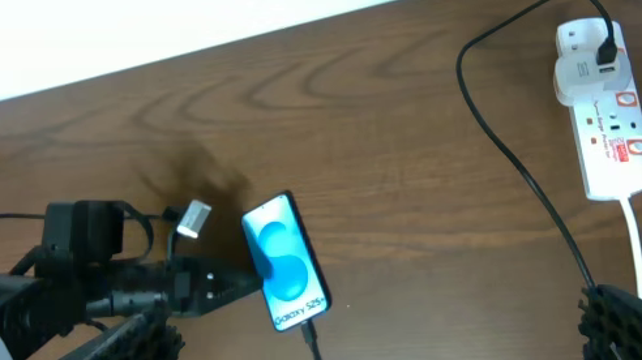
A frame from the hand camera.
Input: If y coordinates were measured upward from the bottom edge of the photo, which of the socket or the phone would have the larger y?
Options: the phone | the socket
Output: the socket
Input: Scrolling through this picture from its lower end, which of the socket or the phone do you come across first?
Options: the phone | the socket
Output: the phone
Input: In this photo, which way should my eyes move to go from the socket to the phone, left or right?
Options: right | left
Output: left
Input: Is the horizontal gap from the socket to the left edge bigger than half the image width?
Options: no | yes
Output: yes
